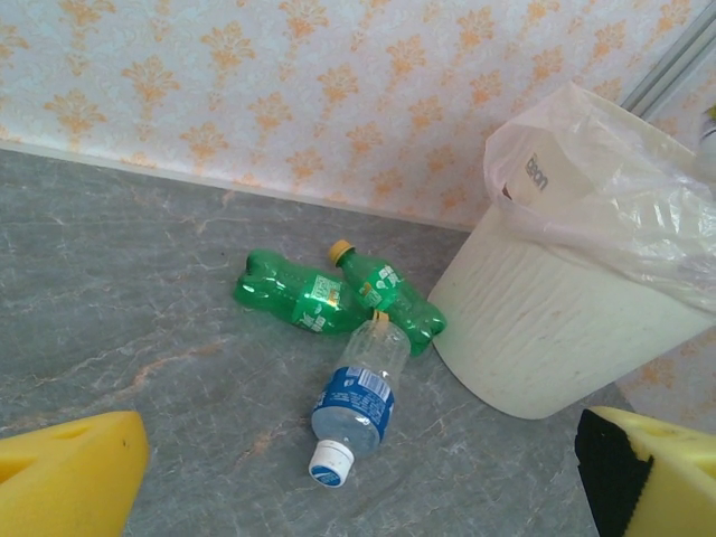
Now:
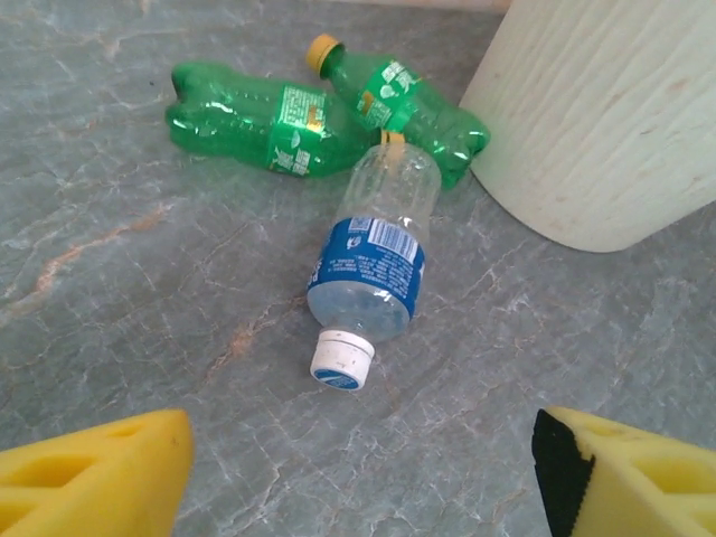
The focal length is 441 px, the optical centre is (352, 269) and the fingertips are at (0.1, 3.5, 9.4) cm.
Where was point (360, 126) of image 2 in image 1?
[359, 304]
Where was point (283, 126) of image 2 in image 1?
[312, 300]
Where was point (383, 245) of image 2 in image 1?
[367, 387]
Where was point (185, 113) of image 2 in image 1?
[251, 282]
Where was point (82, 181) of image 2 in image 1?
[170, 315]
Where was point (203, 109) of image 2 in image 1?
[264, 280]
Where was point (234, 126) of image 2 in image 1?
[280, 294]
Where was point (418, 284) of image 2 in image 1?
[388, 419]
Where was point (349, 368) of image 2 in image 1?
[336, 466]
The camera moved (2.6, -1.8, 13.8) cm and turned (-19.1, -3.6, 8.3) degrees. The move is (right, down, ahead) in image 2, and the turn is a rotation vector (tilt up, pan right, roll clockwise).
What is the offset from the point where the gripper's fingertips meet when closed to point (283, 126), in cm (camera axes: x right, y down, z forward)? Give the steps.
In image 1: (312, 300)
Lens distortion: small
Without the rotation = (312, 300) rotated by (19.1, 3.6, -8.3) degrees = (333, 154)
Disparity in x = 333 - 283 = 50 px
Pixels from centre = 333 - 352 = -19 px
Depth = (focal length * move right - pixels from centre * move ahead) / disparity = (441 * 2.6 - (-19) * 13.8) / 50 = (1146.6 - (-262.2)) / 50 = 1408.8 / 50 = 28.2 cm
Right of the camera = (x - centre x) * depth / focal length = (283 - 352) * 28.2 / 441 = -4.4 cm
Down from the camera = (y - centre y) * depth / focal length = (126 - 269) * 28.2 / 441 = -9.1 cm
Offset = (right, down, depth) - fingertips = (-4.4, -9.1, 28.2) - (0.1, 3.5, 9.4) = (-4.5, -12.6, 18.8) cm
Between the fingers? no
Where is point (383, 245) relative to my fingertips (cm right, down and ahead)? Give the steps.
In image 1: (367, 387)
Lens distortion: small, but the point shifts too little to triangulate reliably
Estimated depth: about 24.3 cm
Right of the camera = (x - centre x) * depth / focal length = (383 - 352) * 24.3 / 441 = 1.7 cm
Down from the camera = (y - centre y) * depth / focal length = (245 - 269) * 24.3 / 441 = -1.3 cm
Offset = (right, down, depth) - fingertips = (1.7, -1.3, 24.3) - (0.1, 3.5, 9.4) = (1.6, -4.8, 14.9) cm
Between the fingers? no
